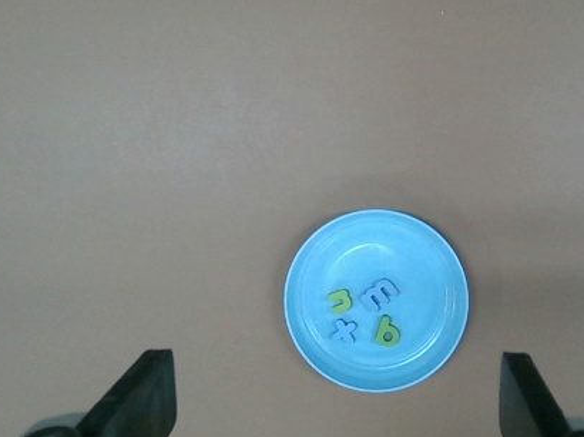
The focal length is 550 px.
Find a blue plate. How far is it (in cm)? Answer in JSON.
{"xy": [425, 255], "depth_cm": 61.5}
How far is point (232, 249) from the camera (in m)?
0.623
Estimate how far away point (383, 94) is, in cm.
62.2
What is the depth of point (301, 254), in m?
0.599
